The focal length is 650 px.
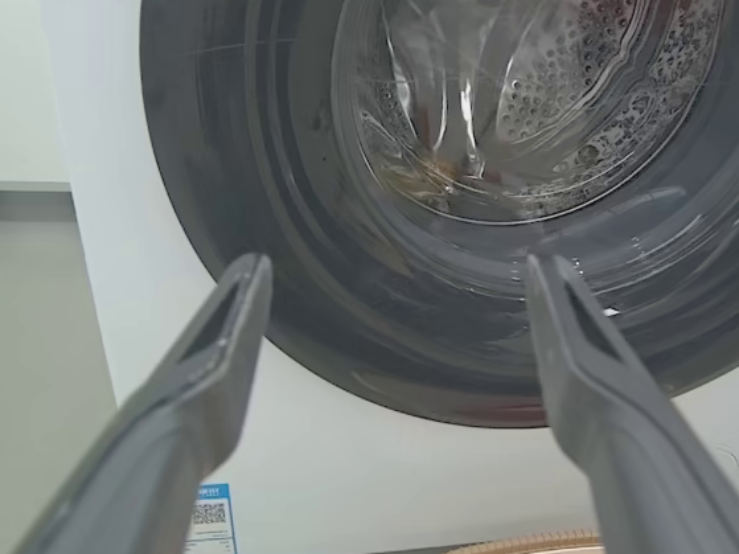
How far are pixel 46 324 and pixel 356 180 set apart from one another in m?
0.690

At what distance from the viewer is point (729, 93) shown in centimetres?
42.1

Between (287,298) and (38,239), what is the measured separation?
2.889ft

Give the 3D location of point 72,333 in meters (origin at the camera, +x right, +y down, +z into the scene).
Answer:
(-0.407, 0.078, 0.898)

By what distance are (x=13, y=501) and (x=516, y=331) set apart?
21.41 inches

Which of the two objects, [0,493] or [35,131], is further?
[35,131]

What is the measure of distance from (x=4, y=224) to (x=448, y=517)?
0.975 meters

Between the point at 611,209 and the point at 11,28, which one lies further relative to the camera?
the point at 11,28

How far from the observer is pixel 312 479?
0.529 meters

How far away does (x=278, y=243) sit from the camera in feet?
1.276

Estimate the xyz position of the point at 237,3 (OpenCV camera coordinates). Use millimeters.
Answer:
(-66, -137, 320)

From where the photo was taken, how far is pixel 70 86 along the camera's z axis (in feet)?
1.154

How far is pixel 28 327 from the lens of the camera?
0.908 metres

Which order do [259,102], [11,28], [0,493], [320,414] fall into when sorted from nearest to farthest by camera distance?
[259,102] → [320,414] → [0,493] → [11,28]

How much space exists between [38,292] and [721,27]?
3.088 ft

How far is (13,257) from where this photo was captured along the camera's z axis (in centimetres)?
106.5

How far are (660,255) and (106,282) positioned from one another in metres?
0.382

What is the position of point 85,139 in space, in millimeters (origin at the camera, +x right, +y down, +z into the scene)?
(-161, -78, 367)

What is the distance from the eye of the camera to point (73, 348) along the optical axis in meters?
0.874

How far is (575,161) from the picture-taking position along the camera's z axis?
45.4cm

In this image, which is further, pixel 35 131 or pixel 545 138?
pixel 35 131

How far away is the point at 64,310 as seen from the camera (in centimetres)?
94.5

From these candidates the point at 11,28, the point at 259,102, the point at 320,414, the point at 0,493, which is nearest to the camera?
the point at 259,102
